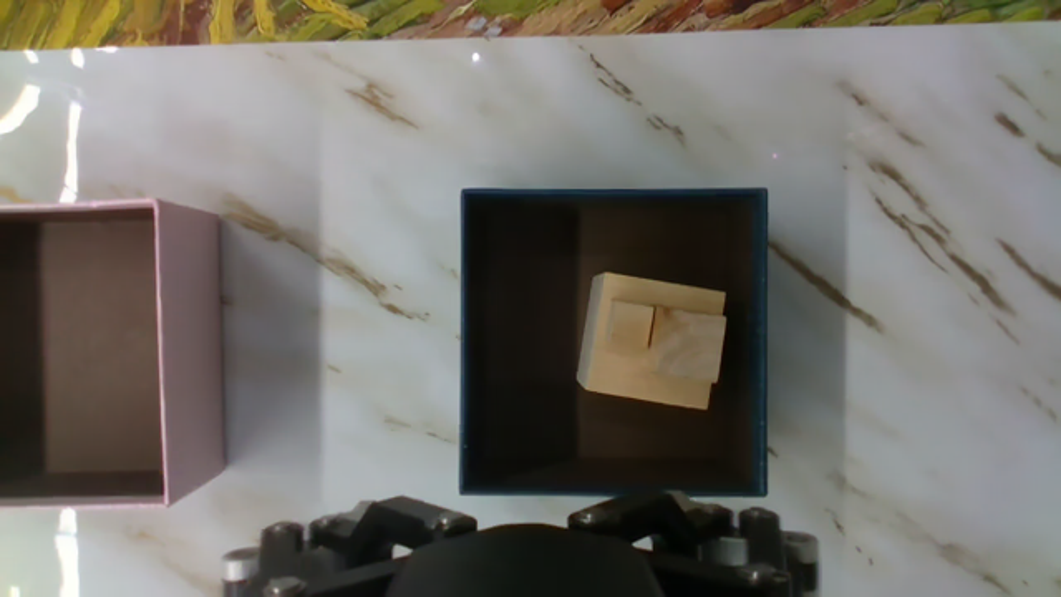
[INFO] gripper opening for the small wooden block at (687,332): 3.0 cm
